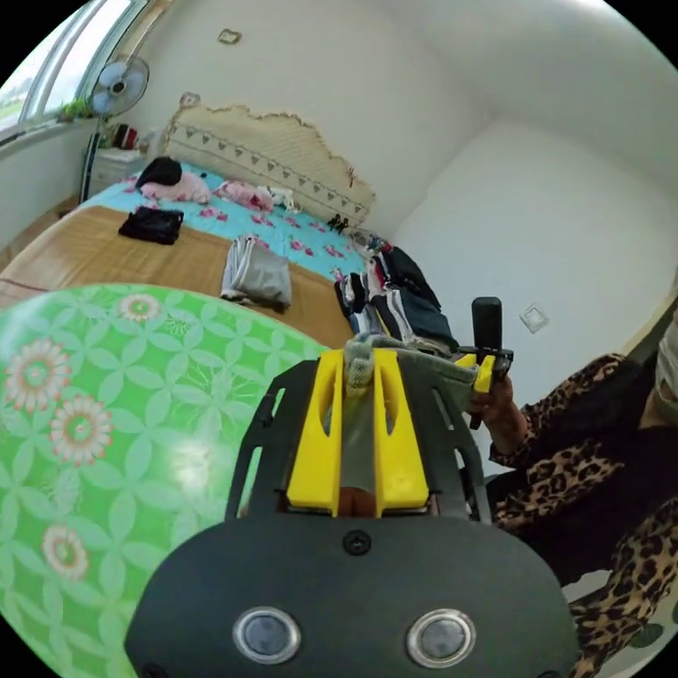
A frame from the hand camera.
**Check if point x=529, y=354 is closer to camera than point x=427, y=171.**
Yes.

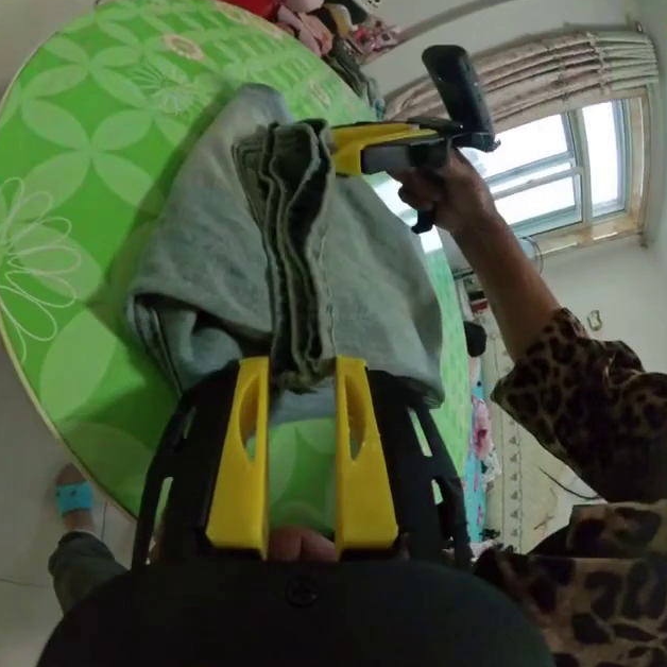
**Check if point x=142, y=428 is closer to camera than point x=151, y=184.**
Yes.

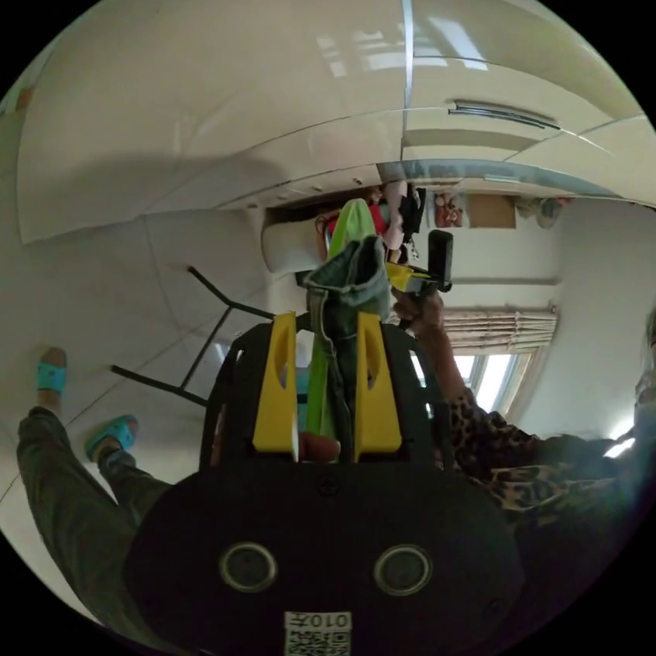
**Check if point x=415, y=192 is closer to camera than point x=503, y=338.**
Yes.

